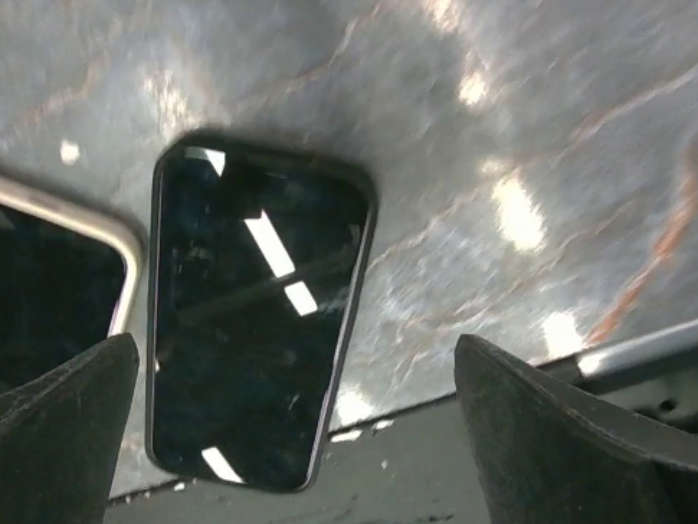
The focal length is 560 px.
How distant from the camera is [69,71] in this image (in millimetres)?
175

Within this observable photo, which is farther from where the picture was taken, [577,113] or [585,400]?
[577,113]

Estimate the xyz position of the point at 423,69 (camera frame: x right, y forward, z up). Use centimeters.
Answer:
(2.3, 17.6, 5.9)

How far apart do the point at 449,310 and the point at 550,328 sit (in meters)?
0.039

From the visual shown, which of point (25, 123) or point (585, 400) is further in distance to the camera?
point (25, 123)

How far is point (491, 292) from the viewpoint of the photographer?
0.211 metres

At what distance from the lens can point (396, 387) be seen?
23.1cm

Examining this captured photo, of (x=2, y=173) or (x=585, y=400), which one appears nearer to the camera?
(x=585, y=400)

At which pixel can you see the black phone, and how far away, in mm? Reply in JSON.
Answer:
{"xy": [255, 308], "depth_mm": 204}

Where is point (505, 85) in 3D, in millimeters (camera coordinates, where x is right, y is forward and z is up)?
(48, 178, 55)

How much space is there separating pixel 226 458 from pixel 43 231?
4.69 inches

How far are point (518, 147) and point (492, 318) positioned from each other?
0.065m

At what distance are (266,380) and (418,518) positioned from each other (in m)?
0.107

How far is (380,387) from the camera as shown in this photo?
0.759 ft

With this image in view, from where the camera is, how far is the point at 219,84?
0.582ft

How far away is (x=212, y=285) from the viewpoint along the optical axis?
0.200 m

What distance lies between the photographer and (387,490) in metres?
0.256

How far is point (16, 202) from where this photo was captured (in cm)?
18.3
